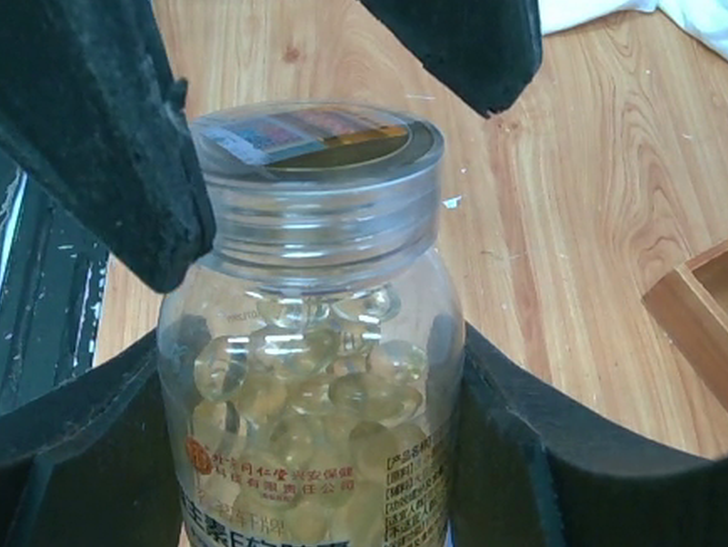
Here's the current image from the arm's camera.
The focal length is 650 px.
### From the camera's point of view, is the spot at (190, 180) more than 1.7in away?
Yes.

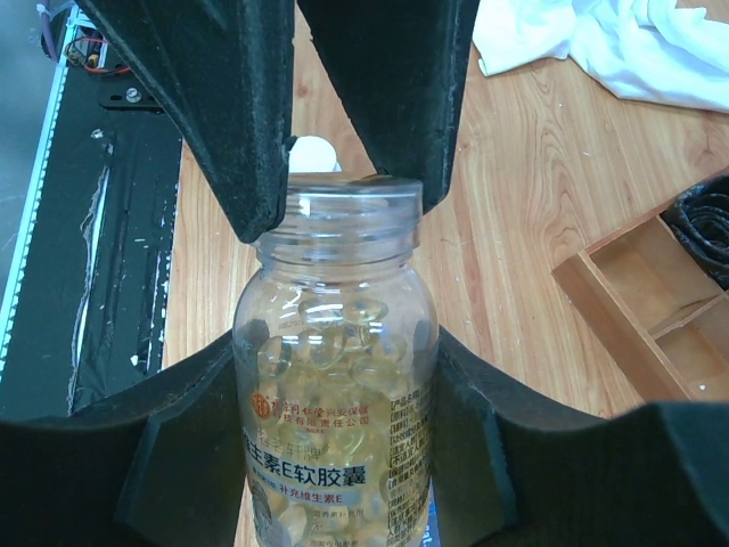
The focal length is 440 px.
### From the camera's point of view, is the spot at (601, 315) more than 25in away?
No.

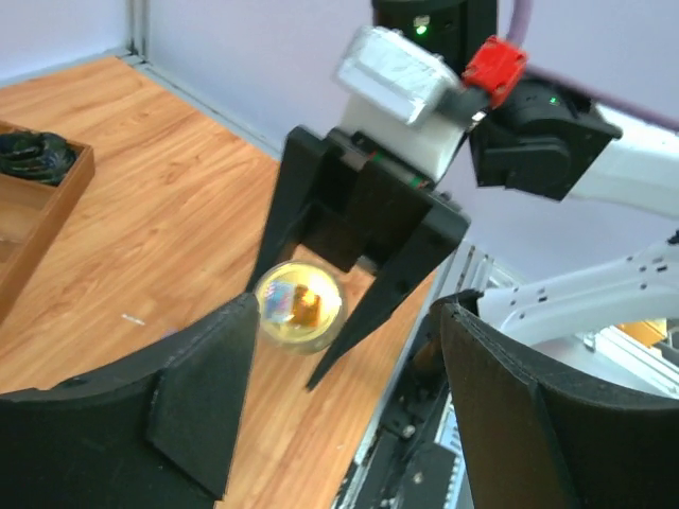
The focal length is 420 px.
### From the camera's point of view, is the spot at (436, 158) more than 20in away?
No.

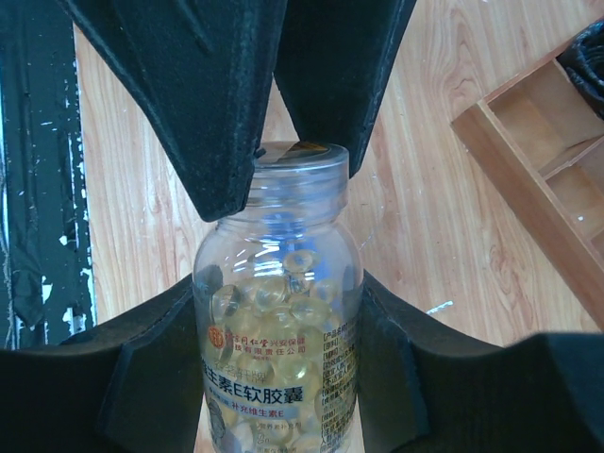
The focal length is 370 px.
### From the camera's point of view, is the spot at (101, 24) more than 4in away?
No.

